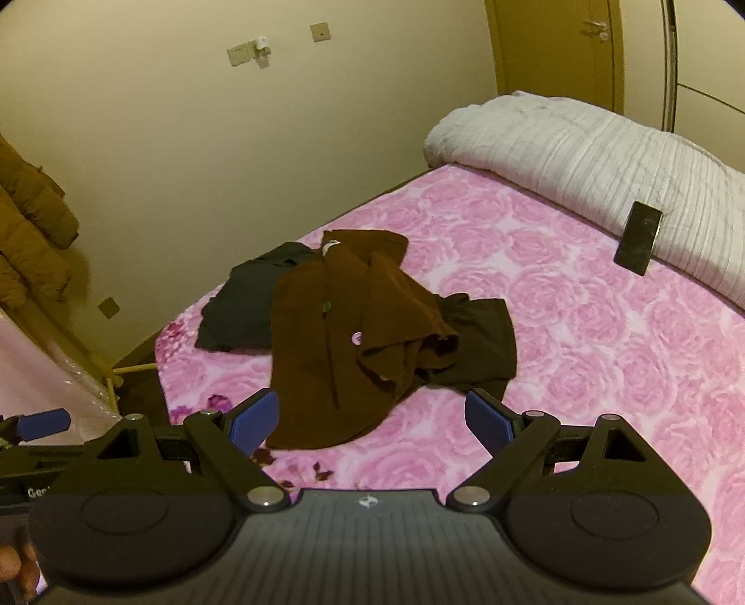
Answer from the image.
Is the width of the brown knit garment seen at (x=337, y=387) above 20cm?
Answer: yes
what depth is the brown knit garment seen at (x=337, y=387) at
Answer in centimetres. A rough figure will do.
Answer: 45cm
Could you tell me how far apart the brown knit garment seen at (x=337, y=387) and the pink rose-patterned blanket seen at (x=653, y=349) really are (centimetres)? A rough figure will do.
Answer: 51cm
